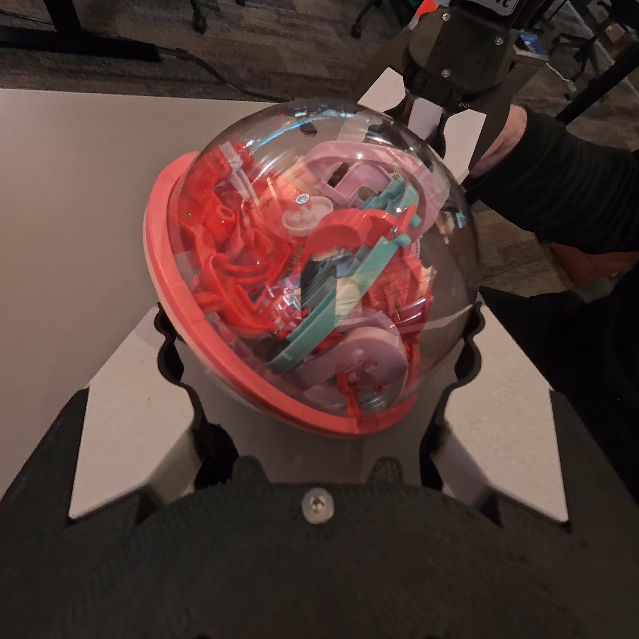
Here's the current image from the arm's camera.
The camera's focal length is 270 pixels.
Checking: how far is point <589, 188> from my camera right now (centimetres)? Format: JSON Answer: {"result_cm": 30.0}
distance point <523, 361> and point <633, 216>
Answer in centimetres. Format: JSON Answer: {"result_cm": 40.5}
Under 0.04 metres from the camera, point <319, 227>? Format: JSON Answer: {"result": false}
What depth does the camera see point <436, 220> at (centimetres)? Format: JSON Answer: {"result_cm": 10.4}
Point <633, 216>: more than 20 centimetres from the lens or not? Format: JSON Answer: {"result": true}
